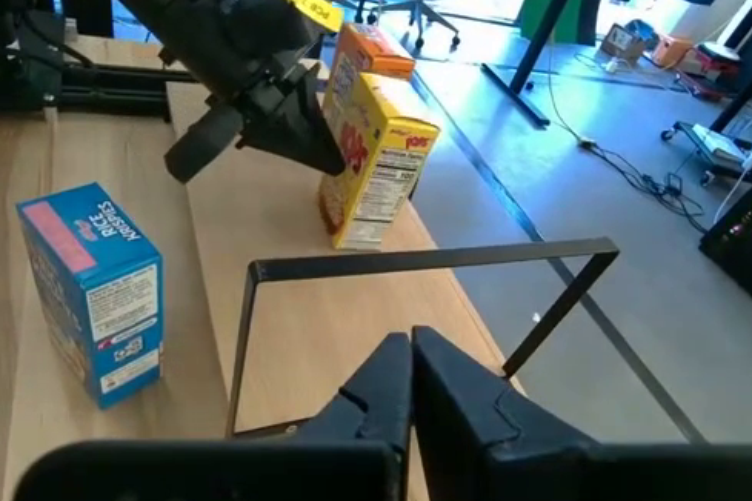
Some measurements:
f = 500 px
Input: Should the yellow box seen at (x=385, y=134) go down or up in the frame in order to reach the blue box seen at (x=96, y=258)?
Output: down
Input: In this wrist-camera image, is the blue box seen at (x=96, y=258) farther from the camera than the orange box seen at (x=372, y=53) or closer to it?
Output: closer
Input: Say whether the orange box seen at (x=372, y=53) appears up or down from the blue box seen at (x=96, y=258) in the image.
Output: up
Input: To get the yellow box seen at (x=385, y=134) over to the blue box seen at (x=96, y=258), would it have to go right or left in the image?
Output: left
Input: To bring the blue box seen at (x=96, y=258) to the orange box seen at (x=372, y=53), should the robot move it toward the left or the right side of the image?
Output: right
